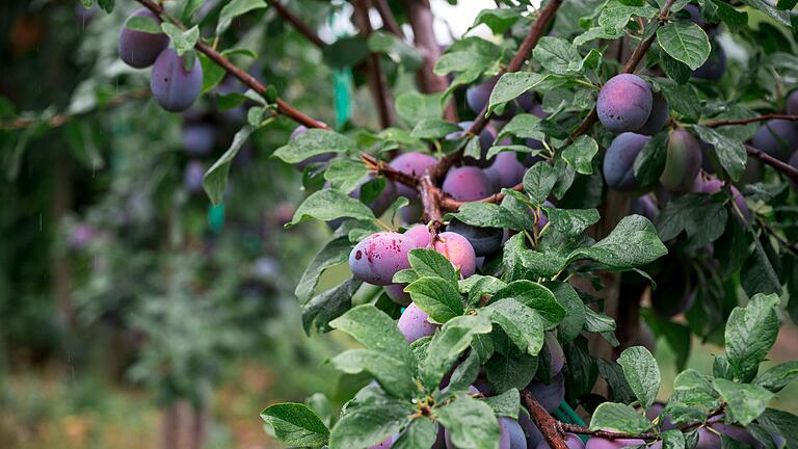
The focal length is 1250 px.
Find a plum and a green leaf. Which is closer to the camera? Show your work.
Plum: at (380, 257), depth ≈ 84.3 cm
Green leaf: at (751, 335), depth ≈ 76.2 cm
Comparison: 76.2 < 84.3
Closer: green leaf
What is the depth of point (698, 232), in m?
0.994
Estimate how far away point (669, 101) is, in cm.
89.6
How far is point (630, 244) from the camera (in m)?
0.819
